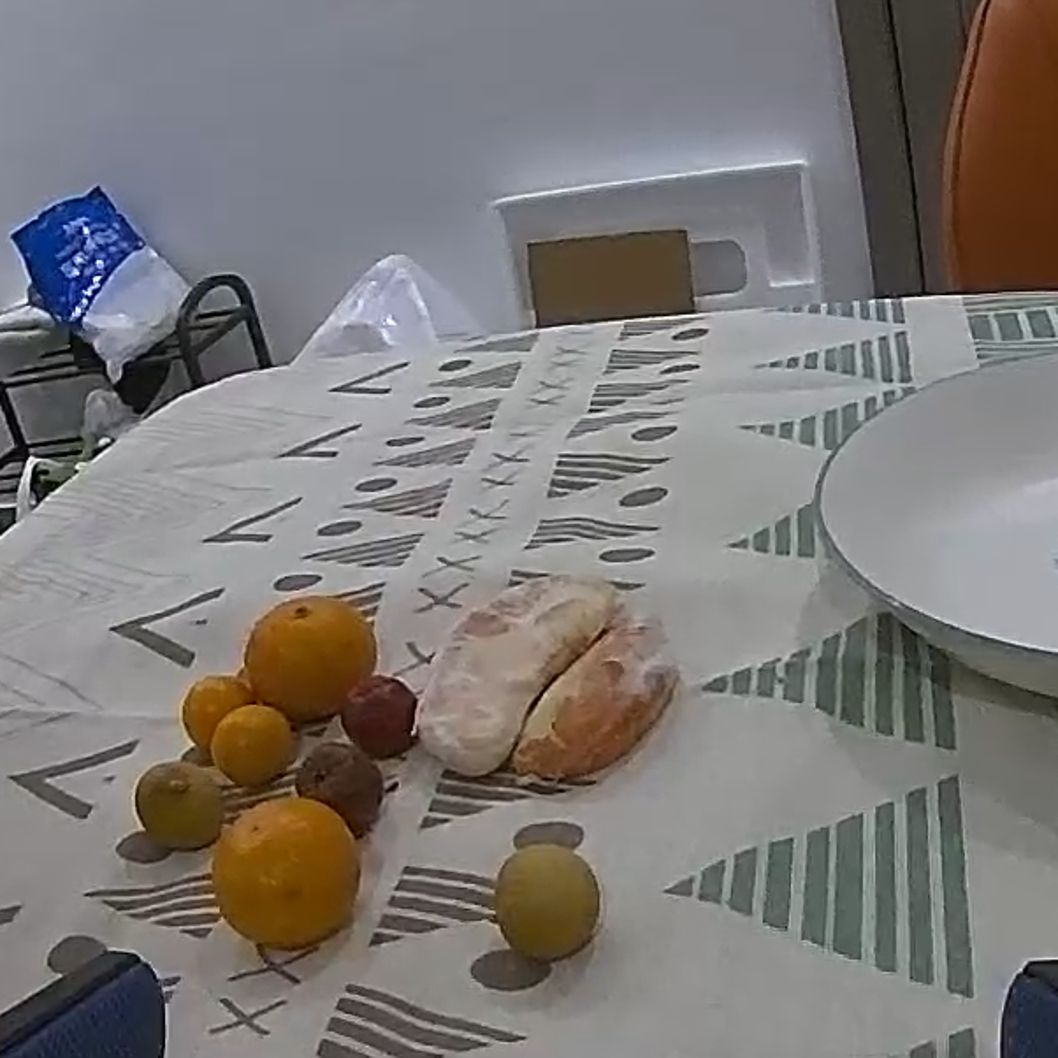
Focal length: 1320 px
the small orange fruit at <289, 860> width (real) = 3.8 cm
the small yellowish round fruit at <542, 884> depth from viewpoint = 30.3 cm
